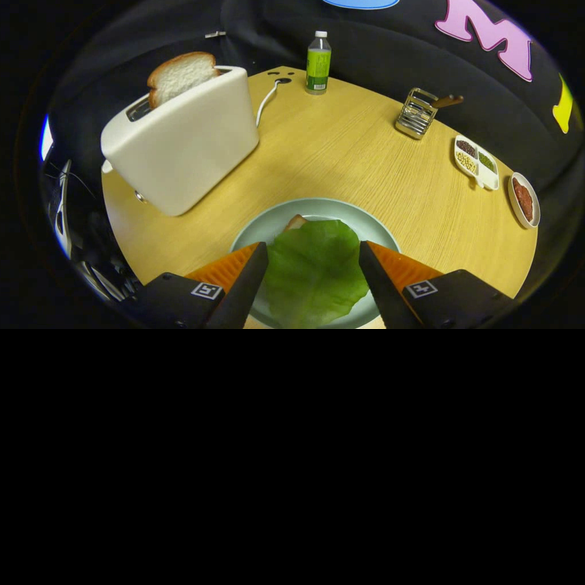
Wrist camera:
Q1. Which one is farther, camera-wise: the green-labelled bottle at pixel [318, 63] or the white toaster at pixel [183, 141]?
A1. The green-labelled bottle.

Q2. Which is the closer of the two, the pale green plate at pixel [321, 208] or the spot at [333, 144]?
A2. The pale green plate at pixel [321, 208].

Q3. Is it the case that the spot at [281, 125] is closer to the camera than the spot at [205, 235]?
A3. No.

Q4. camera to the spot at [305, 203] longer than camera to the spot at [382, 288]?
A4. Yes.

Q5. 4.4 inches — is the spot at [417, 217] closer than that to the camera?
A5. No.

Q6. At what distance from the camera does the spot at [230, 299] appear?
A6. 2.5 inches.

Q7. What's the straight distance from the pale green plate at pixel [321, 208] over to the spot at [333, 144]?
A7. 6.9 inches.

